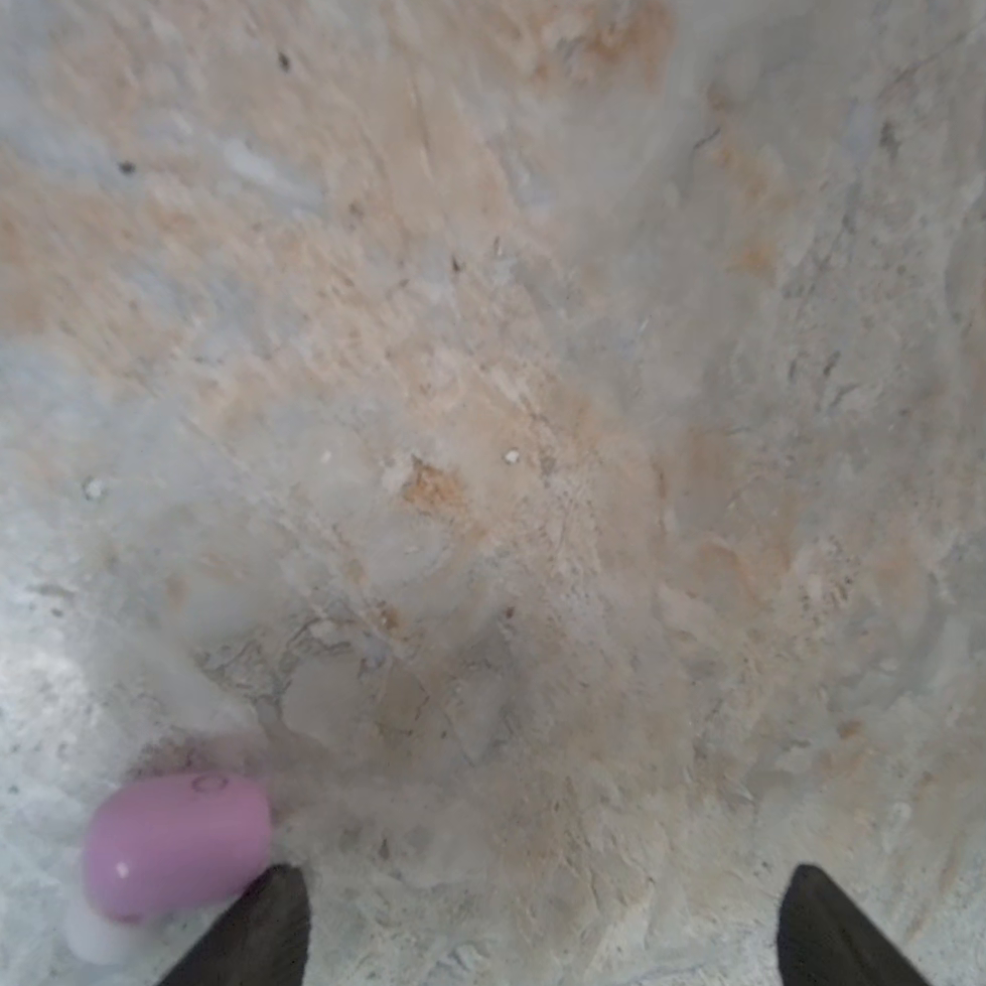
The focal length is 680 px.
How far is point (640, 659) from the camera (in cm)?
11.3
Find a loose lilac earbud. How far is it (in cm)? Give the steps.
Pixel: (178, 840)
Edge pixels: (123, 785), (190, 912)
Size in pixels = sqrt((190 - 123)**2 + (912 - 785)**2) = 144 px
Actual size ~ 1.7 cm
Distance from the camera = focal length * actual size / size in pixels = 680 * 1.7 / 144 = 8.0 cm
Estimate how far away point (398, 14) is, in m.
0.083
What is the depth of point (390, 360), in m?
0.091
